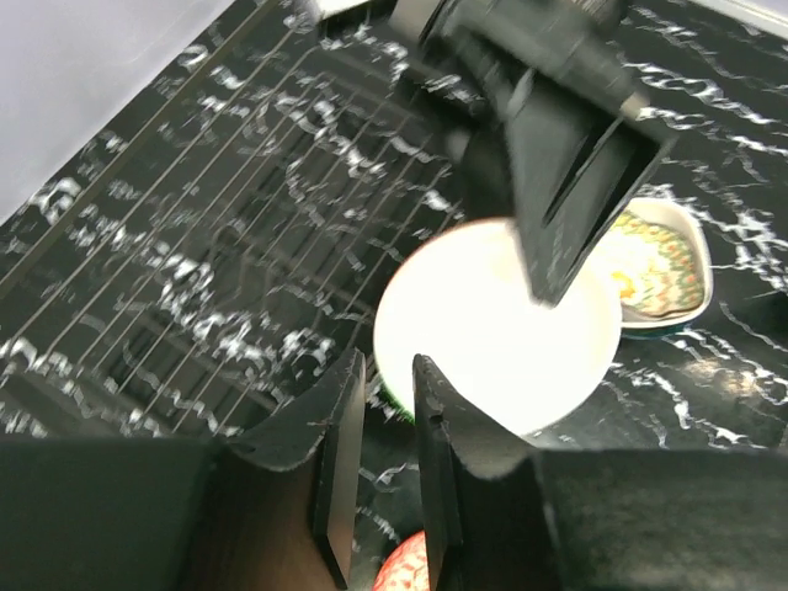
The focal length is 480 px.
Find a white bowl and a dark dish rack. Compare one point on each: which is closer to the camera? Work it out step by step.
White bowl: pixel (526, 360), depth ≈ 23.0 cm
Dark dish rack: pixel (280, 181), depth ≈ 48.0 cm
Comparison: 23.0 < 48.0
Closer to the camera: white bowl
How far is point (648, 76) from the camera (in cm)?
51.2
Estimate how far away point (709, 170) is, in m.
0.472
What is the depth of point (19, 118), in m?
0.438
